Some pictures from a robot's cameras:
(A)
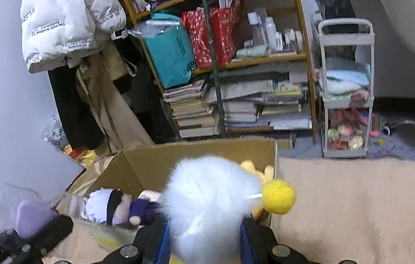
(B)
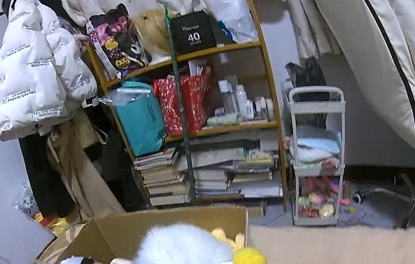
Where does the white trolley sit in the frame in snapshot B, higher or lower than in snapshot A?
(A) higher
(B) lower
(B) lower
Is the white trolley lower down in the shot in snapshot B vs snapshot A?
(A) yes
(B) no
(A) yes
